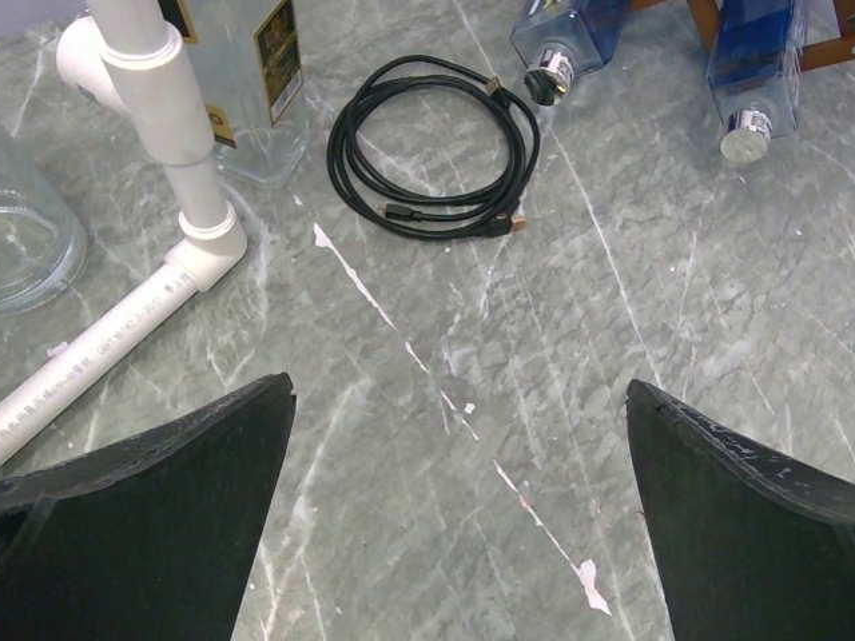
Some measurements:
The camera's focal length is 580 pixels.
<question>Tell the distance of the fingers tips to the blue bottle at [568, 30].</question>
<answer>35.9 cm.</answer>
